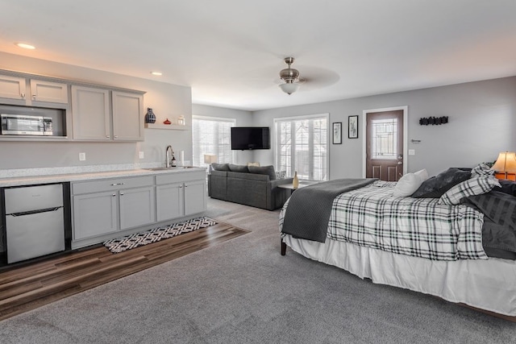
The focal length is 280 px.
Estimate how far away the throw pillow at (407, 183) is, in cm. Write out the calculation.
Edge pixels: (416, 175), (396, 197)
Actual size ≈ 29.2 cm
Size in pixels = √((416 − 396)² + (197 − 175)²) = 30 px
Depth = focal length × actual size ÷ size in pixels = 280 × 29.2 ÷ 30 = 272.5 cm
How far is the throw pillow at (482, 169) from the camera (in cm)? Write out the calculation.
Edge pixels: (470, 172), (494, 170)
Actual size ≈ 19.9 cm
Size in pixels = √((494 − 470)² + (172 − 170)²) = 24 px
Depth = focal length × actual size ÷ size in pixels = 280 × 19.9 ÷ 24 = 232.2 cm
